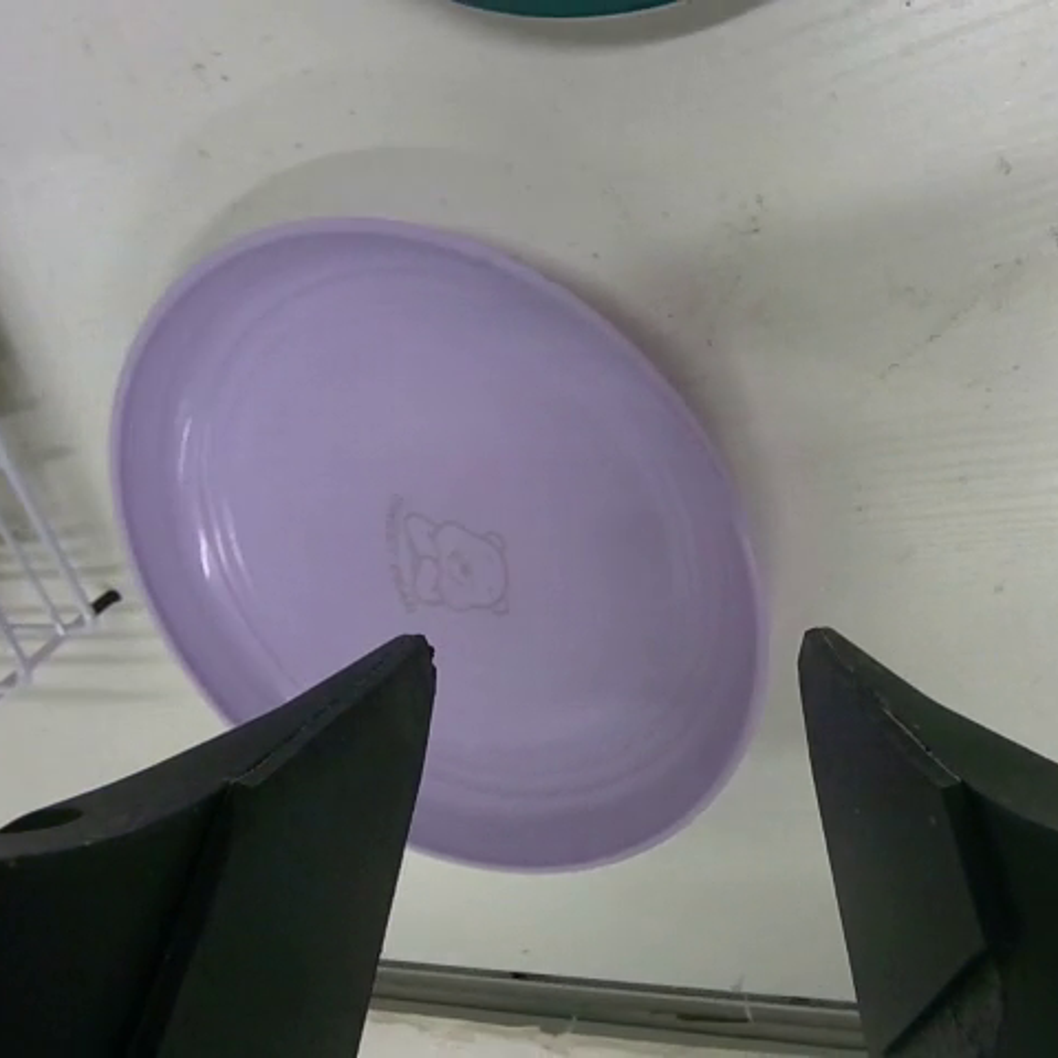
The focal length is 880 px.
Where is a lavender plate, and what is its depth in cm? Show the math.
Pixel: (433, 532)
Edges: (141, 333), (746, 740)
Size in the image = sqrt((746 - 141)^2 + (740 - 333)^2) = 729 px
Physical size ≈ 19.8 cm
Distance from the camera = focal length * physical size / size in the image = 880 * 19.8 / 729 = 23.9 cm
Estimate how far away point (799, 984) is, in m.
0.30
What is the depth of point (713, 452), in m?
0.22
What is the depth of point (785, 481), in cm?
21.8
